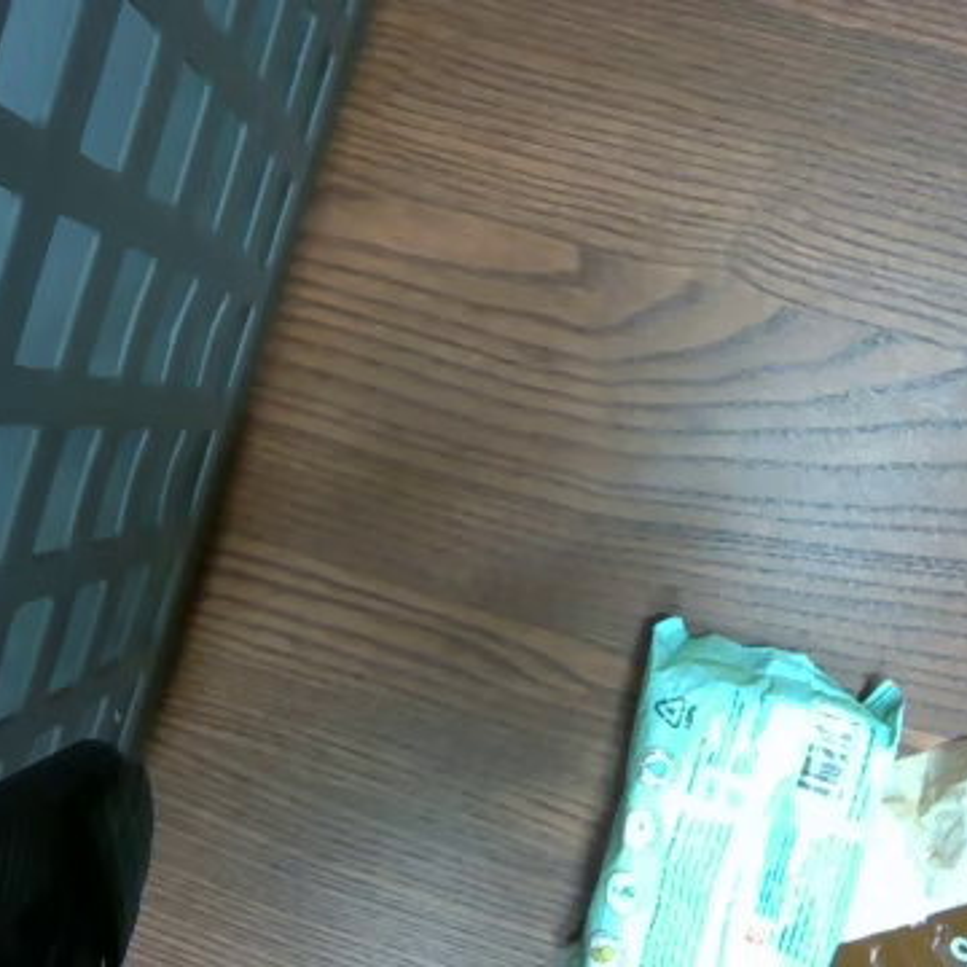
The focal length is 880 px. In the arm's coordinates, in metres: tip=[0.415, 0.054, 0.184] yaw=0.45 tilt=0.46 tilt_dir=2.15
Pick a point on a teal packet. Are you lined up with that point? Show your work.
Teal packet: at (758, 764)
Spot straight below the gripper: (585, 591)
Gap right in the picture ≈ 0.053 m
Gap up in the picture ≈ -0.048 m
Picture right, in the arm's axes = (cos(yaw), sin(yaw)) = (cos(0.45), sin(0.45)) = (0.900, 0.435)
Picture up, in the arm's axes = (-sin(yaw), cos(yaw)) = (-0.435, 0.900)
Move = gap right × picture right + gap up × picture up = 0.053 × (0.900, 0.435) + (-0.048) × (-0.435, 0.900) = (0.069, -0.020) m
Target = tip + move = (0.415, 0.054) + (0.069, -0.020) = (0.484, 0.034) m
Distance to move = √(0.069² + (-0.020)²) = 0.072 m
Lined up (within 0.02 m)? 0.072 ≥ 0.02, so no
